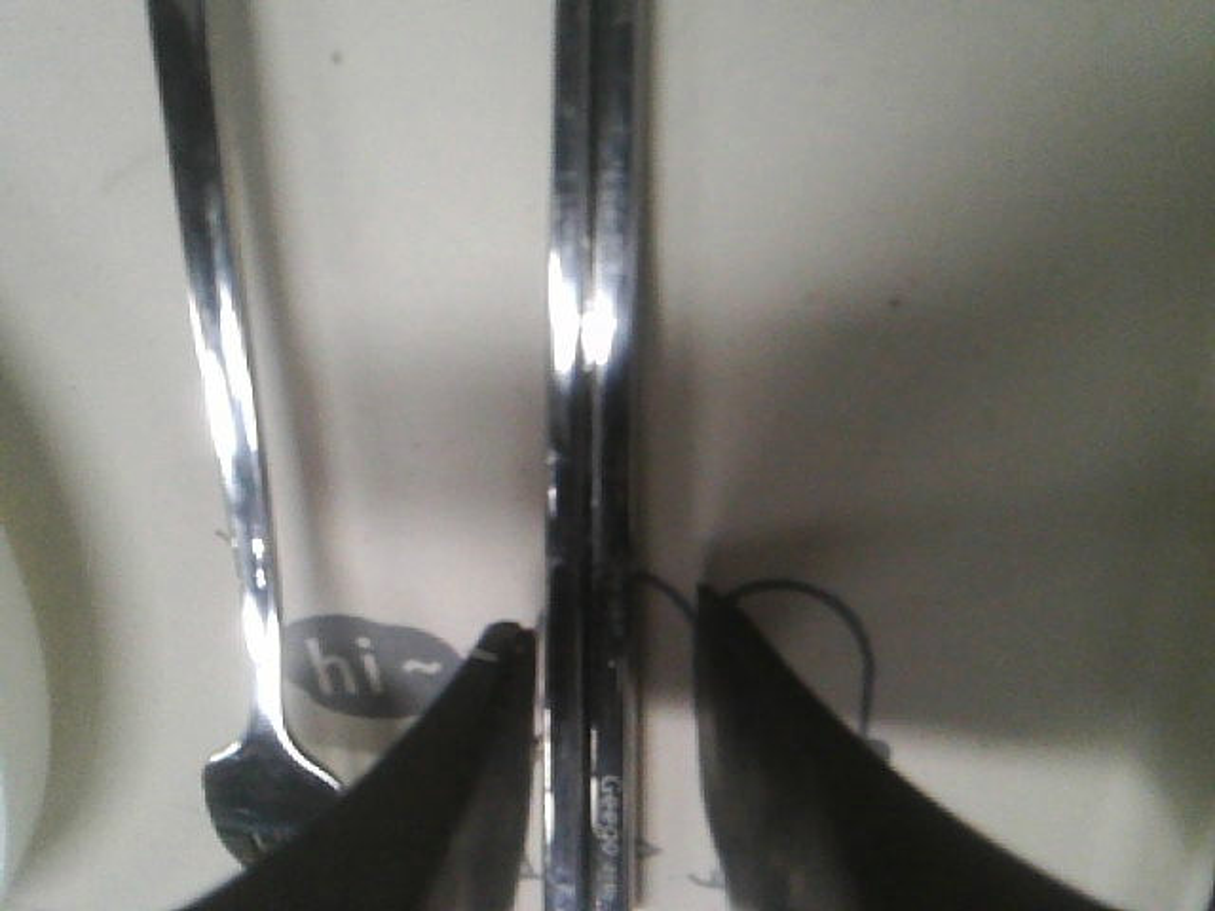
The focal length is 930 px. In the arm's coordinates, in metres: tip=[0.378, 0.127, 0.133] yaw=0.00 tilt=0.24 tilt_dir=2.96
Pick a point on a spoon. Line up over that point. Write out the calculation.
Spoon: pixel (262, 788)
Spot straight below the gripper: (645, 640)
Error right in the image ≈ -0.053 m
Error up in the image ≈ -0.021 m
Image right, in the arm's axes = (cos(yaw), sin(yaw)) = (cos(0.00), sin(0.00)) = (1.000, 0.000)
Image up, in the arm's axes = (-sin(yaw), cos(yaw)) = (0.000, 1.000)
Move = error right · image right + error up · image up = -0.053 · (1.000, 0.000) + (-0.021) · (0.000, 1.000) = (-0.053, -0.021) m
Target = tip + move = (0.378, 0.127) + (-0.053, -0.021) = (0.325, 0.106) m
Length of the move = √((-0.053)² + (-0.021)²) = 0.057 m
Lined up already (within 0.02 m)? 0.057 ≥ 0.02, so no
